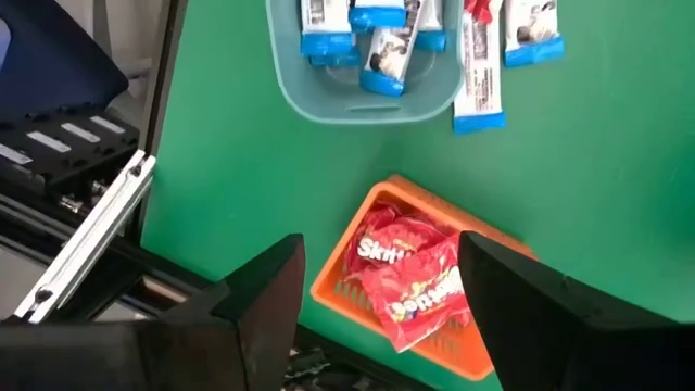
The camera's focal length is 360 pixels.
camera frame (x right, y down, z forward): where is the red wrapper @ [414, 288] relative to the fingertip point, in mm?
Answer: (39, 49, 146)
